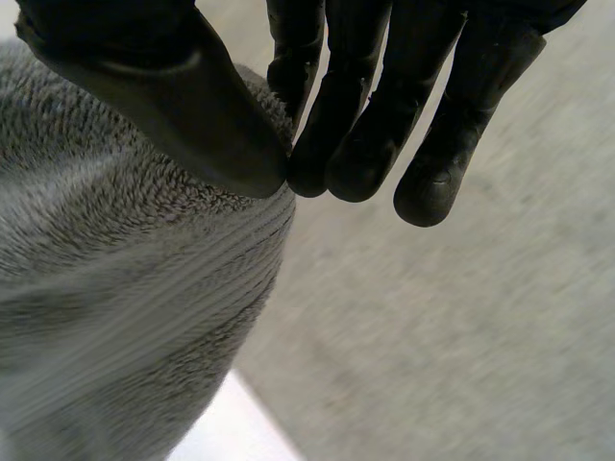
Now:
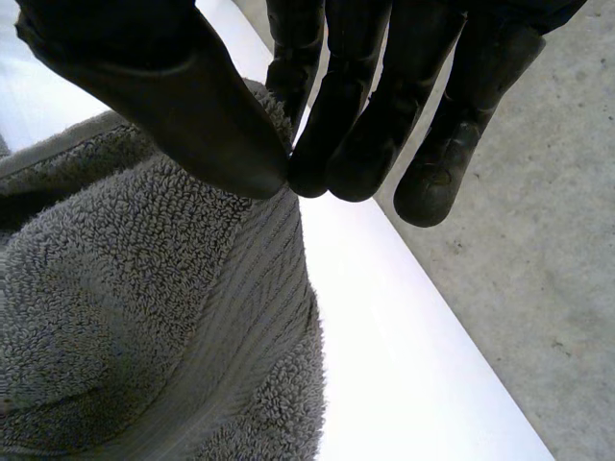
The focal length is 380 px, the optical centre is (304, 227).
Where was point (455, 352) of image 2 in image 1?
[246, 430]
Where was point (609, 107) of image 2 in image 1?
[337, 213]
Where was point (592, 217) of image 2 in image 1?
[338, 295]
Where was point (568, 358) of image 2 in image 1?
[338, 415]
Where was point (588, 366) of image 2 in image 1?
[352, 418]
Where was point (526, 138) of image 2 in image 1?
[289, 236]
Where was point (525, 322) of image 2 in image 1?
[305, 389]
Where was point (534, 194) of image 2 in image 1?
[299, 280]
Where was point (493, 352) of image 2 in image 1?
[285, 422]
